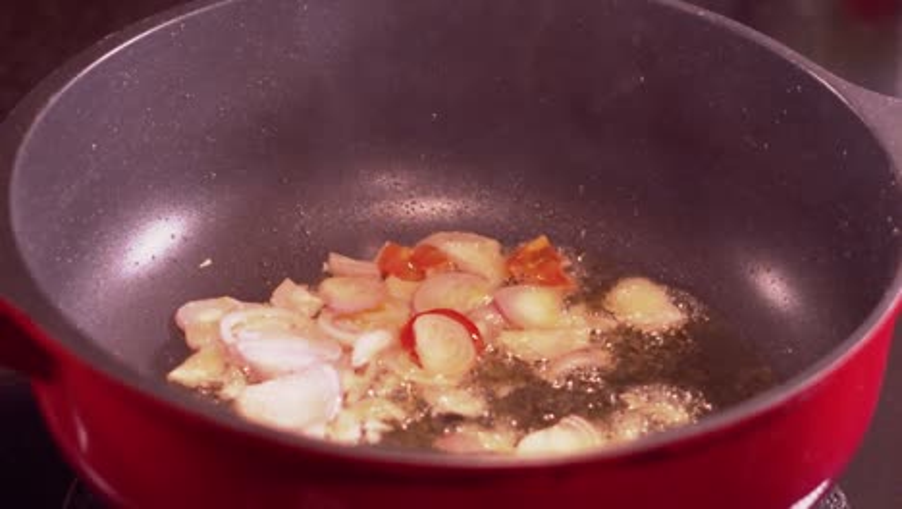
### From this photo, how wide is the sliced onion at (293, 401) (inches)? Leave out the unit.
0.7

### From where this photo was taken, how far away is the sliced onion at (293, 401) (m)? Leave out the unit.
0.579

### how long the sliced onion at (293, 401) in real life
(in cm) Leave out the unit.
3.2

